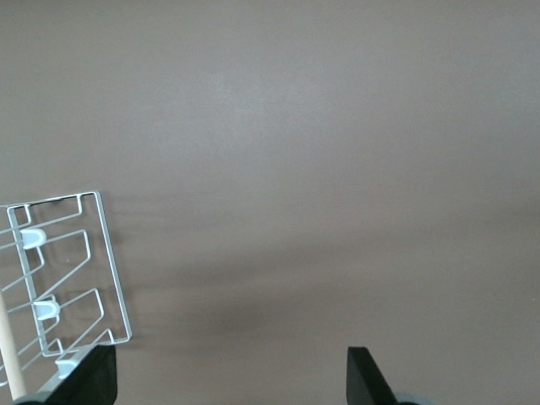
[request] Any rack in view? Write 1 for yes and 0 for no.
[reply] 1
